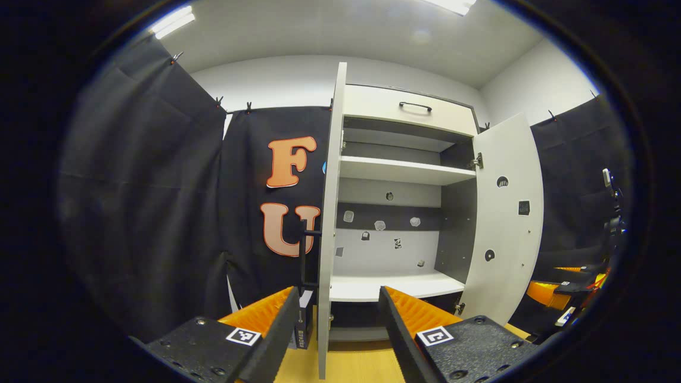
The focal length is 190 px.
<question>how far away is pixel (367,169) from the camera in this shot
(Unit: inches) A rough figure will do. Answer in JSON.</question>
<answer>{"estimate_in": 22}</answer>
<question>Pixel (352,305) vs pixel (474,302): how much deeper into the scene is the first? (Unit: inches) A rough figure will do. Answer in JSON.</question>
<answer>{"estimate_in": 9}</answer>
<question>Where along the depth axis is pixel (465,309), counting from the camera? (Unit: inches) A rough figure will do. Answer in JSON.</question>
<answer>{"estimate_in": 17}</answer>
<question>What's the depth to pixel (310,116)? (Unit: inches) A rough figure will do. Answer in JSON.</question>
<answer>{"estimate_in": 42}</answer>
<question>Say which is more distant from the camera: pixel (354,69) or pixel (417,276). Answer in JSON.</question>
<answer>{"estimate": "pixel (354,69)"}</answer>
